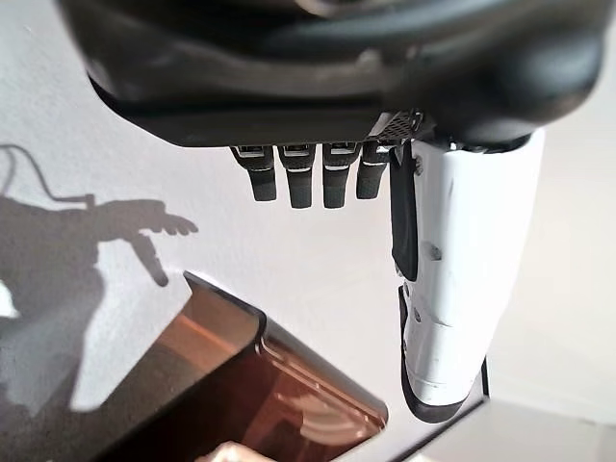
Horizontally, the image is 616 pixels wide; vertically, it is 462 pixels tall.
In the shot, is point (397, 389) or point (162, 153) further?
point (397, 389)

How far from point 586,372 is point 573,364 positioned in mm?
39

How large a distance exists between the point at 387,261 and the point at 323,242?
0.201 m

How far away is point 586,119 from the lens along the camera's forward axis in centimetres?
101.4

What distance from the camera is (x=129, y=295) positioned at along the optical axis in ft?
1.398

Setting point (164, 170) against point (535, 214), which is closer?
point (164, 170)

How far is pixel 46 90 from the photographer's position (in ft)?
1.289

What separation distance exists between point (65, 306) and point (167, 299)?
0.387 ft

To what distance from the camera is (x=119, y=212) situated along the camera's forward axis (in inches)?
16.91

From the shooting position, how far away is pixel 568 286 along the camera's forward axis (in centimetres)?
103.1

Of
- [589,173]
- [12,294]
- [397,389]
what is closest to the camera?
[12,294]

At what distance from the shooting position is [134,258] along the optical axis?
1.423 ft

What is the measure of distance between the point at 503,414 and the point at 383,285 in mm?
713

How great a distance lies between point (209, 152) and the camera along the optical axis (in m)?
0.517

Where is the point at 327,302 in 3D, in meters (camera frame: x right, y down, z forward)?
(0.023, 0.150, 0.625)

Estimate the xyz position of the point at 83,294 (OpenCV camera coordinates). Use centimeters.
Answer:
(-29.8, 8.4, 39.6)

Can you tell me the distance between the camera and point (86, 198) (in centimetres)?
40.8

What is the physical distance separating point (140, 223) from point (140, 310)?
121 millimetres

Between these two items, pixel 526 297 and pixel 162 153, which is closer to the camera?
pixel 162 153

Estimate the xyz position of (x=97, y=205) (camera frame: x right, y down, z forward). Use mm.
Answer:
(-293, -31, 415)

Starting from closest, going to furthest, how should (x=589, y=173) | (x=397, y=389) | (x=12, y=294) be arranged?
(x=12, y=294), (x=397, y=389), (x=589, y=173)

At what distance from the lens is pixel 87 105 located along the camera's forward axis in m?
0.418

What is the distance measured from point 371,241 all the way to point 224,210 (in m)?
0.356
